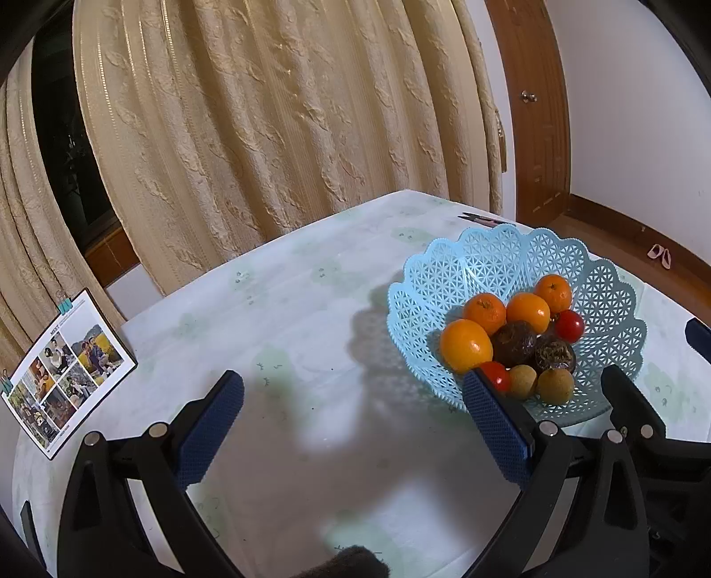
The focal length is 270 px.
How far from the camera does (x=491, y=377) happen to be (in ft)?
0.503

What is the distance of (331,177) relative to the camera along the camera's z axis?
0.616 metres

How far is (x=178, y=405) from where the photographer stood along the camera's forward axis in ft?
0.768

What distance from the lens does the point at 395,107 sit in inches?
24.69

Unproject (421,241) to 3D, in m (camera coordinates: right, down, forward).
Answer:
(0.096, -0.073, 0.371)

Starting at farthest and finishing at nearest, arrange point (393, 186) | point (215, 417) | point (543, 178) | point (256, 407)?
point (543, 178)
point (393, 186)
point (256, 407)
point (215, 417)

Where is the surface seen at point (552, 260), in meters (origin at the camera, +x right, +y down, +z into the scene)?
(0.201, -0.033, 0.221)

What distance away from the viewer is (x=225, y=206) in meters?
0.616

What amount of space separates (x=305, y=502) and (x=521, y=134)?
1665mm

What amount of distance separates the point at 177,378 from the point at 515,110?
1645 mm

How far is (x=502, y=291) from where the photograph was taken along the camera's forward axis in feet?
0.810

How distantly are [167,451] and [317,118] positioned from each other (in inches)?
25.30

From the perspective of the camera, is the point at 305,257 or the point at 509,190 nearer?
the point at 305,257

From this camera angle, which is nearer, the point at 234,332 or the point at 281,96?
the point at 234,332

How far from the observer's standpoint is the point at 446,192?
818mm

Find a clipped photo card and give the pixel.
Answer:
(67, 369)

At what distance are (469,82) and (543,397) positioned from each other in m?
0.938

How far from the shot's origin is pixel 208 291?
39.7 cm
